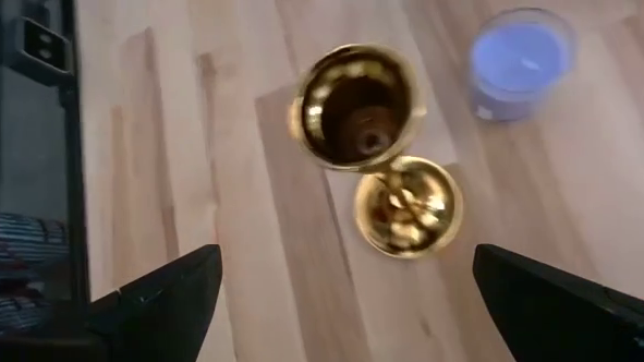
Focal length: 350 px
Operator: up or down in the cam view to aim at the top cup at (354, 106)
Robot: Up
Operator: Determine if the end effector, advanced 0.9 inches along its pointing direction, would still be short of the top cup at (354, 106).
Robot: No
